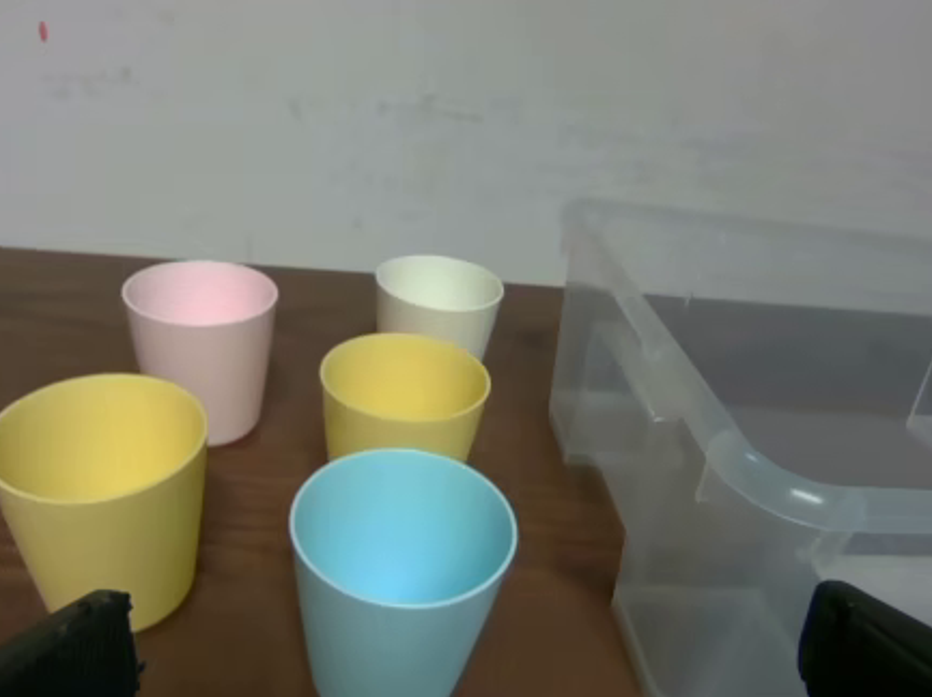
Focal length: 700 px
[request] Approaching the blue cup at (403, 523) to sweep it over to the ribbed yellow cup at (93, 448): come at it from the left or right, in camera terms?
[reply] right
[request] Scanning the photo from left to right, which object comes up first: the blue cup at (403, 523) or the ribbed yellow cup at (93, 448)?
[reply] the ribbed yellow cup
